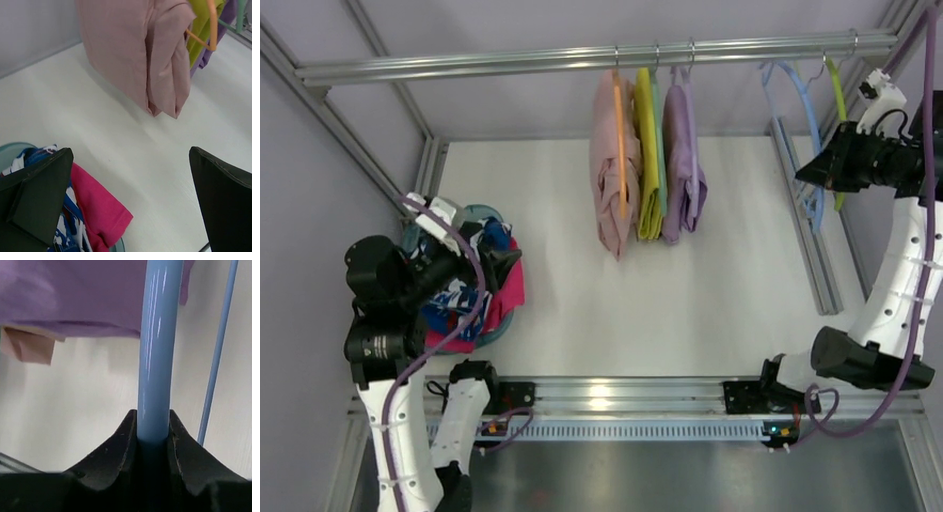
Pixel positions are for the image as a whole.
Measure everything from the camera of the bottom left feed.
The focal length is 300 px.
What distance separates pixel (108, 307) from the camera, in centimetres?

32.2

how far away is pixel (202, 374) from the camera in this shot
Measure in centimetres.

51.1

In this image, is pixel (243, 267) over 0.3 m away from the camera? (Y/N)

Y

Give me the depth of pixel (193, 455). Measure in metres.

0.089

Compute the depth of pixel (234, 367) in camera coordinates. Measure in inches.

19.1

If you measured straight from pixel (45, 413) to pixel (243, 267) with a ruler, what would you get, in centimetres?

48.7

